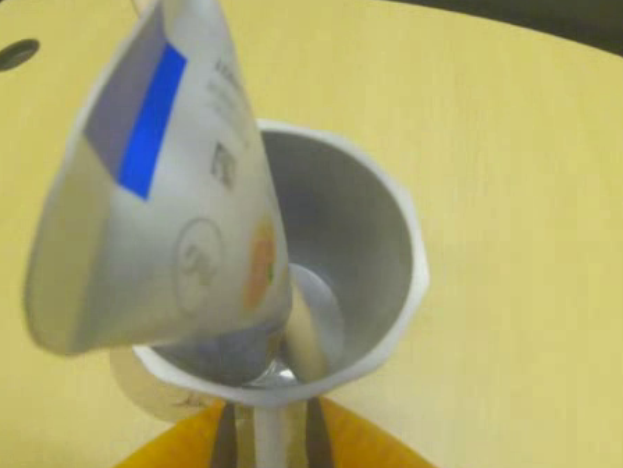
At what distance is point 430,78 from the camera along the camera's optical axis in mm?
312

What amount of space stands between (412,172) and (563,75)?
8.36 inches

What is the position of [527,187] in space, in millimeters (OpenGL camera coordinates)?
(140, 33, -262)

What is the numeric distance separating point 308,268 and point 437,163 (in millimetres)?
149

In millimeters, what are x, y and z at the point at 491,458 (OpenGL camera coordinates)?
(91, -125, -180)

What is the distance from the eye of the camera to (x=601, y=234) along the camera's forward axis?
24.5 centimetres

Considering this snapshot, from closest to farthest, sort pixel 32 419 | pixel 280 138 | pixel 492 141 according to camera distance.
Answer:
pixel 280 138, pixel 32 419, pixel 492 141

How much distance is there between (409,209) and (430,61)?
278 millimetres

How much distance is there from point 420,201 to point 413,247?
0.540 feet

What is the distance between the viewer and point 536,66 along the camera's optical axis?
1.089 feet

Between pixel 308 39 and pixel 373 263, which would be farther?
pixel 308 39

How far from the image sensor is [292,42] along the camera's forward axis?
0.330m

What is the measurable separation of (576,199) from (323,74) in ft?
0.675

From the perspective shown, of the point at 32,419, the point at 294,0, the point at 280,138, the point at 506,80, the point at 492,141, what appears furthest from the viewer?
the point at 294,0

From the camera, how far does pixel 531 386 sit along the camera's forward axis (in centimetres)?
19.8

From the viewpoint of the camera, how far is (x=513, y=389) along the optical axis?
0.649ft

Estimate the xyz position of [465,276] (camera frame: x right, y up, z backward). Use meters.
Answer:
(0.084, -0.026, -0.230)

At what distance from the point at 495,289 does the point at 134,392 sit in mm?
195

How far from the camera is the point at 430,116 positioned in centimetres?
29.0

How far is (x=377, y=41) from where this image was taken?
33.5 cm

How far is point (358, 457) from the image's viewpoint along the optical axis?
0.100 metres

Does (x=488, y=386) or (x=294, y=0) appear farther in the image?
(x=294, y=0)

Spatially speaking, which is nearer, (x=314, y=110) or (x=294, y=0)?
(x=314, y=110)
